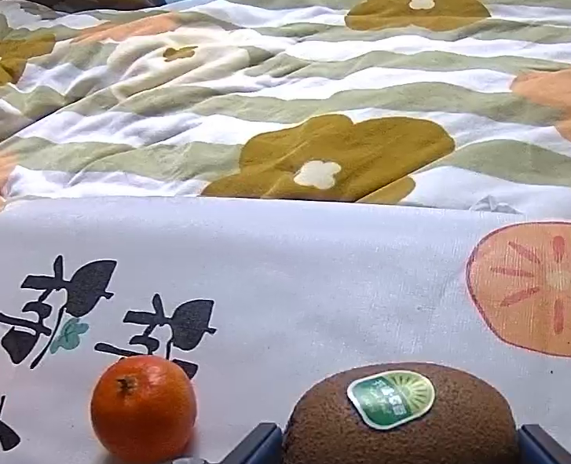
Query: 21 centimeters: is the point at column 403, row 209 farther than that from the camera? Return a boolean.
Result: True
Query: Can you tell if the point at column 195, row 336 is more than 11 centimeters away from the camera? Return a boolean.
Result: True
Query: Judging from the image, how far is the point at column 195, row 336 from the point at column 102, row 292? (in cm) Digits only.
Result: 6.3
Query: In this photo, does the point at column 547, row 392 lie less than 27 centimeters from the point the shot was taken from? Return a boolean.
Result: True
Query: Judging from the image, how far is the point at column 430, row 85 from the point at column 499, row 41? (in cm) Digits only.
Result: 21.8
Query: Estimate the distance from the camera to the point at column 102, row 292. (in cm) Digits only.
Result: 27.4
Query: Is it the case that the point at column 430, row 85 is closer to the camera than the point at column 499, row 41? Return a boolean.
Result: True
Query: What is the distance between the camera and the point at column 153, row 39? (in cm) Digits only.
Result: 104.0
